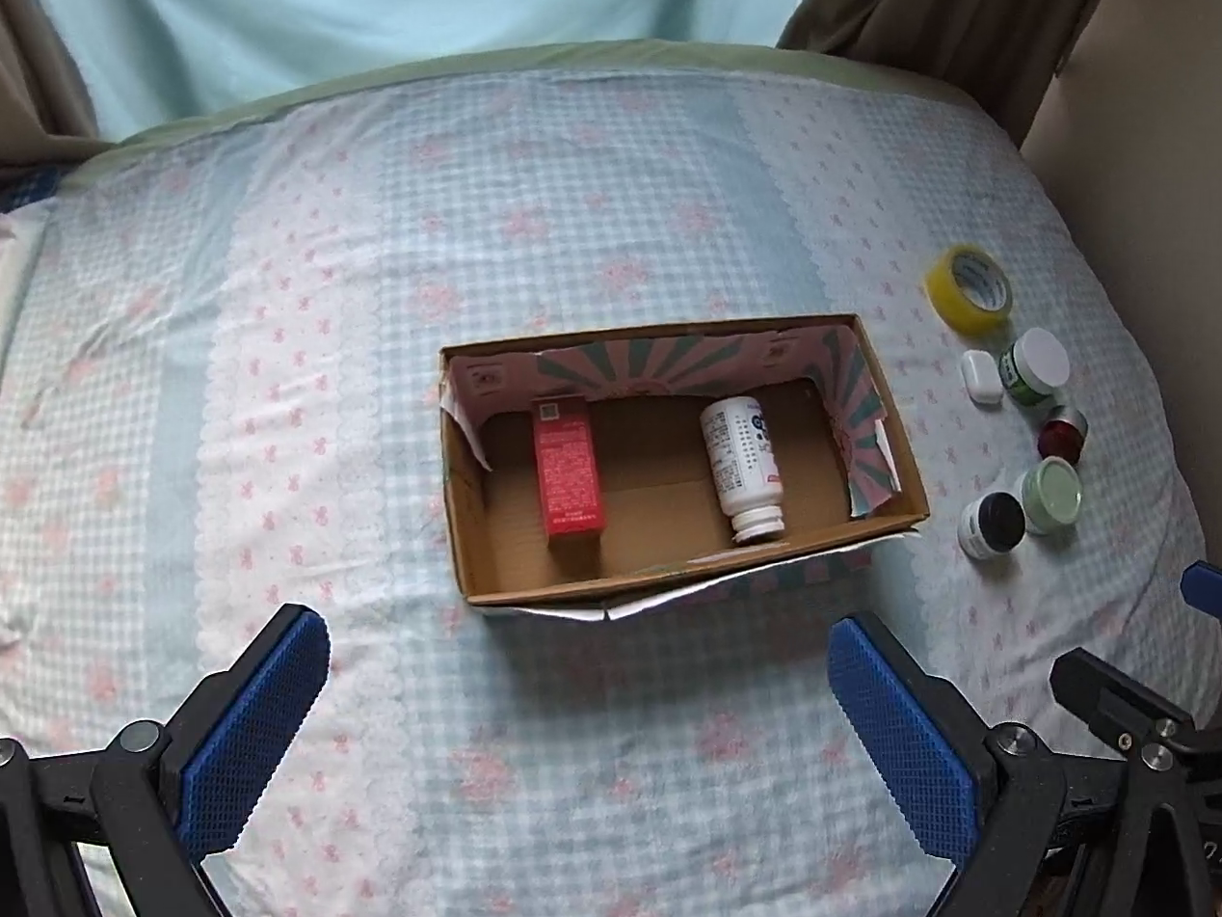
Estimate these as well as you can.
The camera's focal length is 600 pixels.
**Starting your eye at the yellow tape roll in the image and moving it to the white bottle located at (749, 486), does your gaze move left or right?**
left

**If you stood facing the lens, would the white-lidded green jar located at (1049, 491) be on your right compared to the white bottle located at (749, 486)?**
no

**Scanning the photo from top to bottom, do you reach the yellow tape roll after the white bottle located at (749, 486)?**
no

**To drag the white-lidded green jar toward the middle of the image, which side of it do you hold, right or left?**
left

